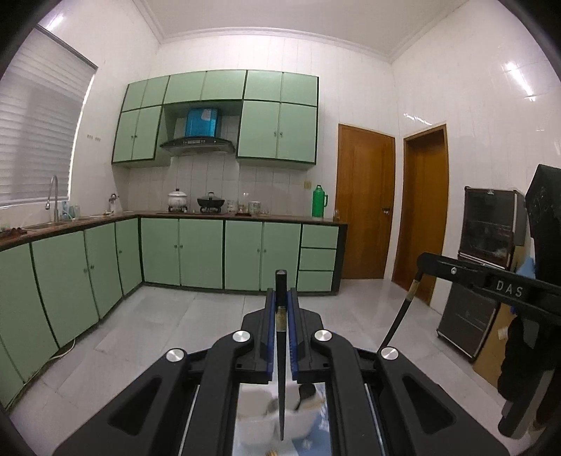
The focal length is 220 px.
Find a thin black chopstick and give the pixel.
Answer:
(280, 368)

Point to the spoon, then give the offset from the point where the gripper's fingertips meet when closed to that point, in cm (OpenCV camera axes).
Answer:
(306, 391), offset (4.8, 24.1, 18.5)

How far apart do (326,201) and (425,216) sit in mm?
1341

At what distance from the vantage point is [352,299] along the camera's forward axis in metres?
2.142

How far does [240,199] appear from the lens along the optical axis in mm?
2464

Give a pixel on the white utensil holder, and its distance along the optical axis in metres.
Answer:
(259, 410), 0.267 metres

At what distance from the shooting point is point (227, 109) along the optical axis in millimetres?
2061

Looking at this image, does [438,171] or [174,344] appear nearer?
[174,344]

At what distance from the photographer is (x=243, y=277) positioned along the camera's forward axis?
2.071 metres

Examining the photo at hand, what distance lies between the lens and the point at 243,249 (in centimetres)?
202.0

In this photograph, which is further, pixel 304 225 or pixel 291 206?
pixel 291 206

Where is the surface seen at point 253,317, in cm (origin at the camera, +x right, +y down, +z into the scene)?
(-1.3, 3.8, 9.8)

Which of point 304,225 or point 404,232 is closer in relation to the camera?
point 304,225

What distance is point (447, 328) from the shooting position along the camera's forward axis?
1196 mm

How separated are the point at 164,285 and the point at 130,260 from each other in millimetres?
481

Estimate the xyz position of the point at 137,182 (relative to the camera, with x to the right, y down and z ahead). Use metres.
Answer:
(-1.866, -0.729, 2.283)

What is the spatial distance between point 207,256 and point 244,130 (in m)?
1.292

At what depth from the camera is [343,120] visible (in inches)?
94.31

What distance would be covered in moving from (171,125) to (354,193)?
244.1cm

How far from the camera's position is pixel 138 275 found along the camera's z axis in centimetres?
187.3
